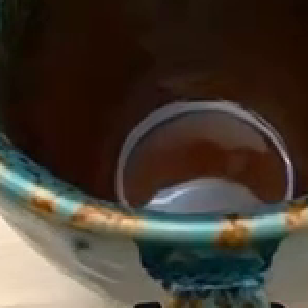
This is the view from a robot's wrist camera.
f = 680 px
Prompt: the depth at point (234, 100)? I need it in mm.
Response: 193 millimetres

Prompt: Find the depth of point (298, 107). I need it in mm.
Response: 181 millimetres

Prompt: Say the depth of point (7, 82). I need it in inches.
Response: 5.7 inches

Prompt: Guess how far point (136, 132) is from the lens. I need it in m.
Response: 0.196 metres

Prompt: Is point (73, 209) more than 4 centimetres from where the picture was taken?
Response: yes

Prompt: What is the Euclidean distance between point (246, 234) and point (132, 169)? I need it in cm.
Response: 11.2 centimetres

